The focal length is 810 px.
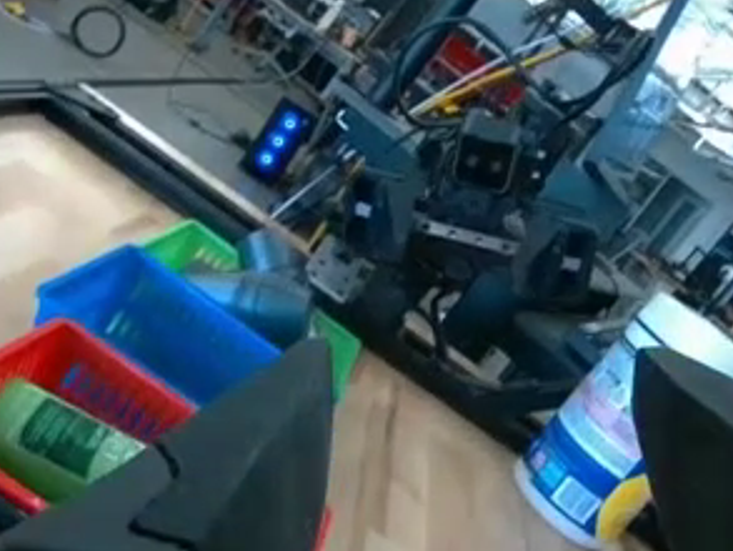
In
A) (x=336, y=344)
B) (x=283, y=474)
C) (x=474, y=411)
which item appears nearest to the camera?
(x=283, y=474)

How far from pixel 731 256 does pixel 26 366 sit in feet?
12.054

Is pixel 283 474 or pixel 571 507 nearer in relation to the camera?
pixel 283 474

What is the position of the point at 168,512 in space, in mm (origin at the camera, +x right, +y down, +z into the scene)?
(-15, 18, 64)

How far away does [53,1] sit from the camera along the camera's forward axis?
3440 millimetres

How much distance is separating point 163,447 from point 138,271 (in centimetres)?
38.0

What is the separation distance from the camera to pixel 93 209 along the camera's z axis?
1.908 ft

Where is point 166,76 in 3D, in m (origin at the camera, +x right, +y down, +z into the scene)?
(-0.837, -0.839, 3.419)

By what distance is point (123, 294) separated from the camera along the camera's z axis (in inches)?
17.29

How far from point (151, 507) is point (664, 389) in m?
0.060

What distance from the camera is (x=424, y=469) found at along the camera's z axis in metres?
0.557

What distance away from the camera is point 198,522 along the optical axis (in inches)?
2.48

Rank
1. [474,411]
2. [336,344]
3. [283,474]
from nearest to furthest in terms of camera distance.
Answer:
[283,474] → [336,344] → [474,411]

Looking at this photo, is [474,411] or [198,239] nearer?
[198,239]

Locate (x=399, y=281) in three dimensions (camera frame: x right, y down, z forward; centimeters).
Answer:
(2.9, 0.5, 70.0)

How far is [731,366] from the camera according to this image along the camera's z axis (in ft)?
1.913

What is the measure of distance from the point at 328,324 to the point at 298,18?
3600 millimetres

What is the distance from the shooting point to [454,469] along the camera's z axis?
0.587 meters

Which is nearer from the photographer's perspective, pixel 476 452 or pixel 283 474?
pixel 283 474

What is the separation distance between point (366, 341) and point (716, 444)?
0.618 metres

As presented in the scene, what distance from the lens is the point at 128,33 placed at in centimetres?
359.3

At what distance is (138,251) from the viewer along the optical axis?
1.455 feet
